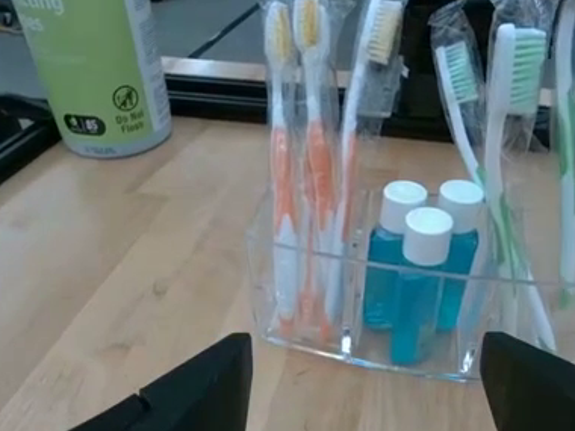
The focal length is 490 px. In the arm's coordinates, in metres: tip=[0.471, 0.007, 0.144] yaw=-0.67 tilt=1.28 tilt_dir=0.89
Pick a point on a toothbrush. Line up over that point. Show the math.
Toothbrush: at (277, 38)
Spot straight below the gripper: below the picture
Error right in the picture ~ -0.032 m
Error up in the picture ~ 0.197 m
Picture right, in the arm's axes = (cos(yaw), sin(yaw)) = (cos(-0.67), sin(-0.67)) = (0.784, -0.621)
Picture up, in the arm's axes = (-sin(yaw), cos(yaw)) = (0.621, 0.784)
Move = error right * picture right + error up * picture up = -0.032 * (0.784, -0.621) + 0.197 * (0.621, 0.784) = (0.097, 0.174) m
Target = tip + move = (0.471, 0.007) + (0.097, 0.174) = (0.568, 0.181) m
Length of the move = sqrt(0.097**2 + 0.174**2) = 0.199 m
Lined up before moving (within 0.02 m)? 0.199 >= 0.02, so no
